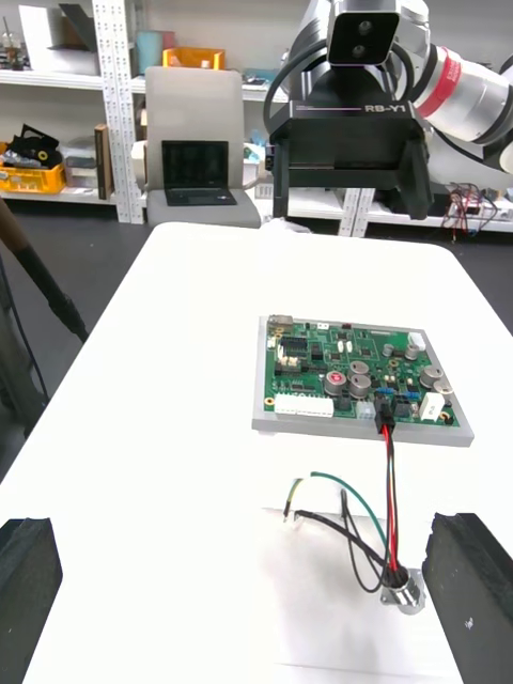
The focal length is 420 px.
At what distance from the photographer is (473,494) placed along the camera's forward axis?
1.619ft

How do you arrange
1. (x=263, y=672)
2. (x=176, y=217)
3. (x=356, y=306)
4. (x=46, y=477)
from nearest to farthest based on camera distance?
(x=263, y=672)
(x=46, y=477)
(x=356, y=306)
(x=176, y=217)

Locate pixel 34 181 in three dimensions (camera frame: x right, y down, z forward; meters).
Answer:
(-1.326, -0.970, 2.527)

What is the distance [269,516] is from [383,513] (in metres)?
0.120

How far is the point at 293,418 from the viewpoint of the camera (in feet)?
1.209

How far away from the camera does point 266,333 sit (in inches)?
18.30

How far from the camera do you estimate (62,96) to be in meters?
2.504

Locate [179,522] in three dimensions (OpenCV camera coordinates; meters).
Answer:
(-0.078, 0.193, 0.443)

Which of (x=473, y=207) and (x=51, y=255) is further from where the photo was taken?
(x=473, y=207)

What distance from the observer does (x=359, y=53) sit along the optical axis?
0.294 m

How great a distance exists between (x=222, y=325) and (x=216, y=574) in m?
0.415

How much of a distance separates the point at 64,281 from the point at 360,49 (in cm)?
199.8

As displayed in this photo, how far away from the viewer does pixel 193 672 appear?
341 millimetres

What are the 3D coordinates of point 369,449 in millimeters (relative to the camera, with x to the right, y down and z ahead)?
(109, 103, 394)

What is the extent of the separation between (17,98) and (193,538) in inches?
118.12

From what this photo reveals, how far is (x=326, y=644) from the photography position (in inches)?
14.29

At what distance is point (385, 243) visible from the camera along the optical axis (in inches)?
41.93

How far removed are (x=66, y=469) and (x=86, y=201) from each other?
245.8 centimetres

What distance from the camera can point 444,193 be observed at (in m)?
2.537

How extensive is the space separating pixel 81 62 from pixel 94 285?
1209mm

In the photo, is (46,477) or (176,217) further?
(176,217)

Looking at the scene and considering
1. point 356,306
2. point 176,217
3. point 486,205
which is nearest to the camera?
point 356,306

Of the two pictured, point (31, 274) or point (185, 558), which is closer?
point (185, 558)
